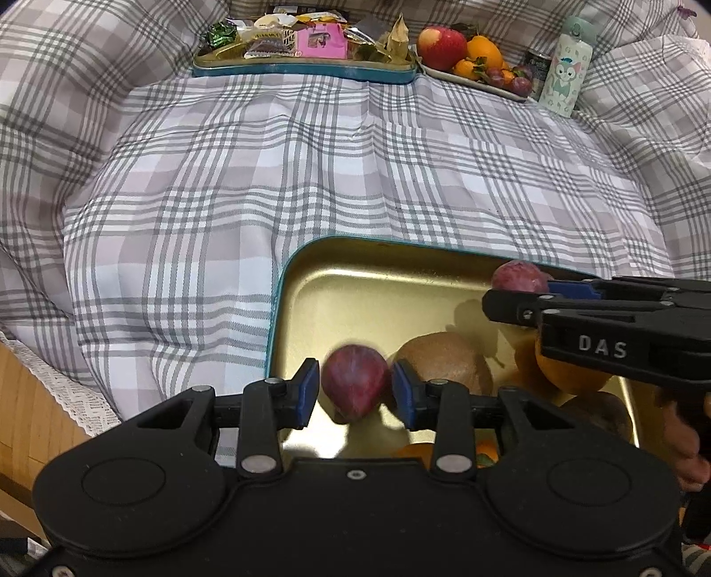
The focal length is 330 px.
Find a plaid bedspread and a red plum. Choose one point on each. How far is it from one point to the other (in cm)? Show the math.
Plaid bedspread: at (310, 156), depth ≈ 26.4 cm
Red plum: at (353, 382), depth ≈ 13.8 cm
Gap in the image plane ≈ 15.8 cm
Depth gap = 26.4 − 13.8 = 12.6 cm
Distance = √(gap in the image plane² + depth gap²) = √(15.8² + 12.6²) = 20.2 cm
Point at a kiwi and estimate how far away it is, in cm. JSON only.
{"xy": [444, 362], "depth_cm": 16.4}
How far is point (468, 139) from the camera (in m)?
0.327
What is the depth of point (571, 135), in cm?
40.8
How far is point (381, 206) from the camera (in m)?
0.254
